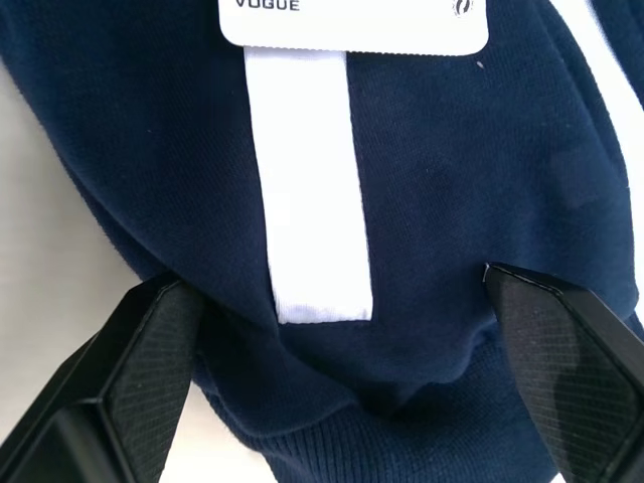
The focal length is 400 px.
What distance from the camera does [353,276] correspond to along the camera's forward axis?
0.301ft

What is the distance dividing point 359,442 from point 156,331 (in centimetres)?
5.1

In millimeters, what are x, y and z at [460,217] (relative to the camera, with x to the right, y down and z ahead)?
(36, -6, 98)

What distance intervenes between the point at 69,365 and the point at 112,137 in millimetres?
43

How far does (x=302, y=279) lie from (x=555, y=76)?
0.084 metres

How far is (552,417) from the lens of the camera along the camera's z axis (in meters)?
0.073

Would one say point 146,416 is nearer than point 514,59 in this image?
Yes

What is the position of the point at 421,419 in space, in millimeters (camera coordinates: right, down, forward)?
(26, 44, 96)

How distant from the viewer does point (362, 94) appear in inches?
3.52

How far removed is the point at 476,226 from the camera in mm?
99

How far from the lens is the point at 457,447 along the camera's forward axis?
0.094 m

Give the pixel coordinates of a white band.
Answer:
(307, 181)

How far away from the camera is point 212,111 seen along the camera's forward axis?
0.080 meters

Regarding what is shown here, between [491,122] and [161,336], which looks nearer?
[161,336]

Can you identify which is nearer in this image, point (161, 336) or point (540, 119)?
point (161, 336)

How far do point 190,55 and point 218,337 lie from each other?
60 mm

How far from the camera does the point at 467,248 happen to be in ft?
0.324

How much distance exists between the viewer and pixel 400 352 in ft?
0.316
